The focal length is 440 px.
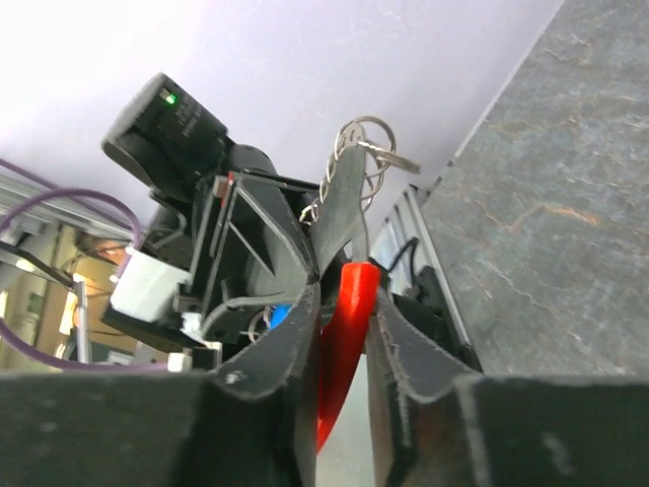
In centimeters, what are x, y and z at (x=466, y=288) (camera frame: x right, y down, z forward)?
(15.9, 5.0, 47.8)

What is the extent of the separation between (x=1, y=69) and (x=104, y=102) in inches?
5.25

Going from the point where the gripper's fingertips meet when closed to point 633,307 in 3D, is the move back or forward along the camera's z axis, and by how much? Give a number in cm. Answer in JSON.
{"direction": "forward", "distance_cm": 14.0}

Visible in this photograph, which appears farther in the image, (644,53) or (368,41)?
(368,41)

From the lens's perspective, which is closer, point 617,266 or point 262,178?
point 262,178

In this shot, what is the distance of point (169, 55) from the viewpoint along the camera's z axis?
0.624 meters

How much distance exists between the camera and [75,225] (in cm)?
76.2

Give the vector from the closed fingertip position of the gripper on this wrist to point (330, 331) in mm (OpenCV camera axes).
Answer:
(-6, 6, -32)

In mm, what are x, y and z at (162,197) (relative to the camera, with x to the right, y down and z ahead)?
(-116, -33, 323)

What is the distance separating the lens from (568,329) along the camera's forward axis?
13.11 inches

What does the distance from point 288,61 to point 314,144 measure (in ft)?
0.427

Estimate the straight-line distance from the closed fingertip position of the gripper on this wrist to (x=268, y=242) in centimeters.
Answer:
7.6

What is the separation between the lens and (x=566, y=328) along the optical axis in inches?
13.19

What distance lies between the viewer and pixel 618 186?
0.338 m

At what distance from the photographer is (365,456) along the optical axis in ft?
1.769

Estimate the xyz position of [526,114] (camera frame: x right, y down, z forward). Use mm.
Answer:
(236, -151, 496)

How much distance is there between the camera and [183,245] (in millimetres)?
343

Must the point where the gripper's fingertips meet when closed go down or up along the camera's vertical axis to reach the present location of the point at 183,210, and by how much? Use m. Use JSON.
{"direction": "up", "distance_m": 0.042}

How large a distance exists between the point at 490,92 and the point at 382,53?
0.177 metres

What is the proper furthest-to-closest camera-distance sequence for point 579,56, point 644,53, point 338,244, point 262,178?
point 579,56, point 644,53, point 262,178, point 338,244

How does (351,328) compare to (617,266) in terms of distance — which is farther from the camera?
(617,266)

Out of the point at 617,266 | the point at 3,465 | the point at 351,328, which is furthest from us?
the point at 617,266

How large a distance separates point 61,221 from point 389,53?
23.42 inches

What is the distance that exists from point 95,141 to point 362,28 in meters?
0.434

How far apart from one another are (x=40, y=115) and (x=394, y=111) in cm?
52.8

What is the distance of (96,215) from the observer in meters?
0.759

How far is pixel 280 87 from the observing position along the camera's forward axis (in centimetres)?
65.1
